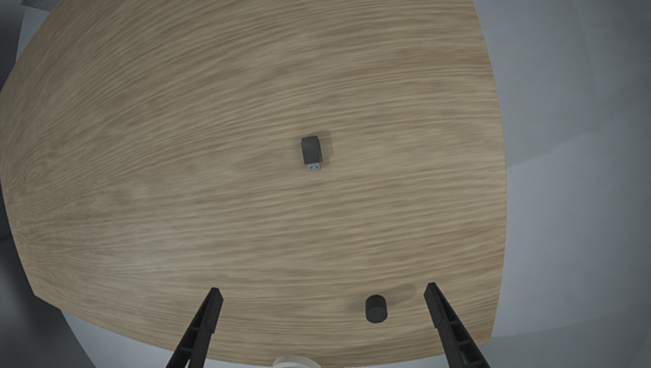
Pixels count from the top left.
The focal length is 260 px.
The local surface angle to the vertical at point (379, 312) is 89 deg.
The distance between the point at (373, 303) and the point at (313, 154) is 20.0cm.
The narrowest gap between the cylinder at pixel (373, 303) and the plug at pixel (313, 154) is 18.0cm.
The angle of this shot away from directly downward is 12 deg.
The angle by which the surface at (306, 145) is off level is 1 deg.
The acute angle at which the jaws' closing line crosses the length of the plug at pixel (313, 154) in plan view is 82 deg.
